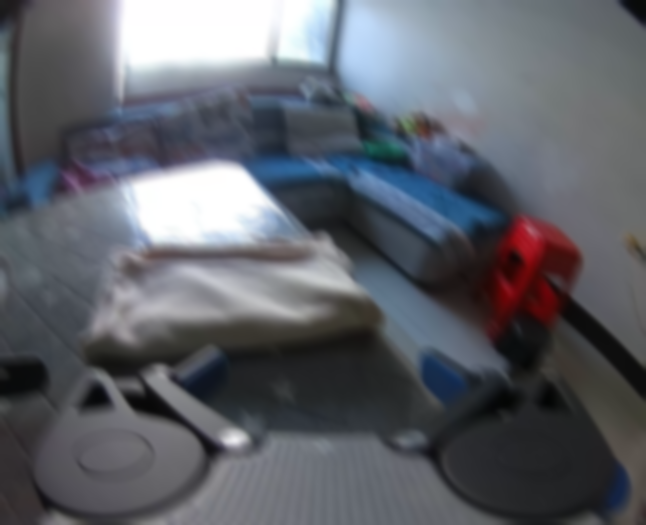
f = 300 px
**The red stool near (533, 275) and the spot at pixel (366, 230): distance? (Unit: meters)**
0.97m

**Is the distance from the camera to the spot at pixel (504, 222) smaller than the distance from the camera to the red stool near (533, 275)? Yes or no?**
no

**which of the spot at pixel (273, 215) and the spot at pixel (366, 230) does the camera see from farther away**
the spot at pixel (366, 230)

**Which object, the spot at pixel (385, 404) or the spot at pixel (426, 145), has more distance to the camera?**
the spot at pixel (426, 145)

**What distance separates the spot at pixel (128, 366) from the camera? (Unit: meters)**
0.22m

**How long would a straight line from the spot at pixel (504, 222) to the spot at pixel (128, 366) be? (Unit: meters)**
1.81m

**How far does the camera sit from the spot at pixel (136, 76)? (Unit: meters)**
1.69m

